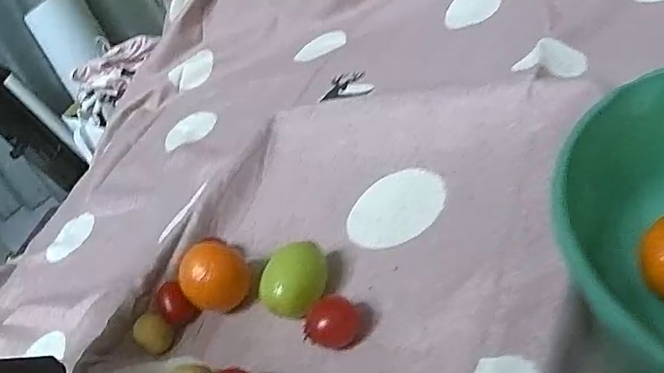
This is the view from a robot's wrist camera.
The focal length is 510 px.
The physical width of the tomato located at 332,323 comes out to 2.9 centimeters.
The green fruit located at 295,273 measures 3.7 centimeters across.
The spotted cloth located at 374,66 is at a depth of 50.7 centimeters.
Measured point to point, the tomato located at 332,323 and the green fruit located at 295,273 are 4.2 centimeters apart.
